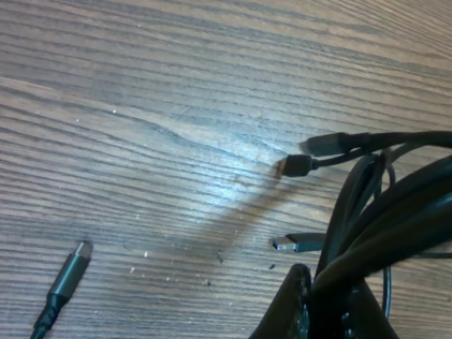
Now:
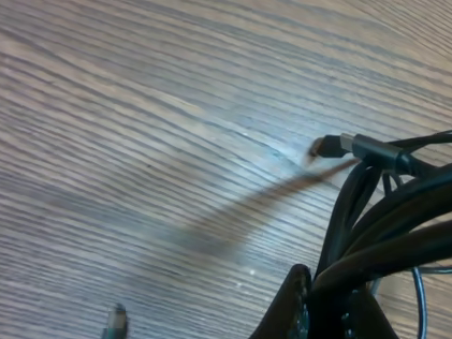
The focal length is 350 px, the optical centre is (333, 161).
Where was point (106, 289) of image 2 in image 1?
out of view
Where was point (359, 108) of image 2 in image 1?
[242, 69]
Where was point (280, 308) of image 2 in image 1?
on the gripper
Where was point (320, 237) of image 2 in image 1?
[219, 206]
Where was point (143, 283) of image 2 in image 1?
[17, 287]
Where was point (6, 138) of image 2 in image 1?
out of view
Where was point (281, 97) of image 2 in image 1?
[151, 67]
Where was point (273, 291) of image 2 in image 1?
[175, 268]
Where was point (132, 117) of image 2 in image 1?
out of view
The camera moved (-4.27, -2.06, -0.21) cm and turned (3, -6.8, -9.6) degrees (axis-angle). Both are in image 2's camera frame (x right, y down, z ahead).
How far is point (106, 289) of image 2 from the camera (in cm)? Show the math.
Match in image 1: out of view, so can't triangulate
Estimated depth ≈ 19.1 cm
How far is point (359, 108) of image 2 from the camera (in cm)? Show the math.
Match in image 1: (242, 69)
Lens distortion: small
Corrected for the turn = (242, 69) rotated by (-3, 6.8, 9.6) degrees = (300, 80)
Parallax in x = 300 - 359 = -59 px
Pixels from centre = 300 - 333 = -33 px
Depth = (focal length · move right - pixels from centre · move ahead) / parallax = (350 · (-4.27) - (-33) · (-0.21)) / (-59) = (-1494.5 - 6.93) / (-59) = -1501.43 / (-59) = 25.4 cm
